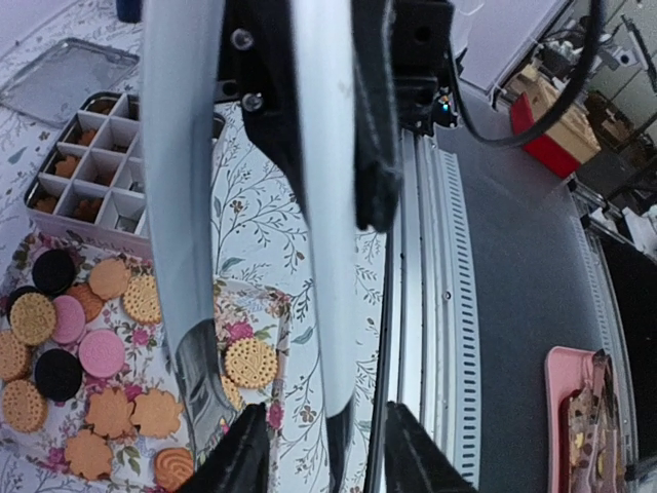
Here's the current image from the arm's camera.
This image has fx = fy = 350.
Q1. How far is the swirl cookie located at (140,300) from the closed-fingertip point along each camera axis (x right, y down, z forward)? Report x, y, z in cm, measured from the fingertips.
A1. [-16.9, 0.1, 19.2]

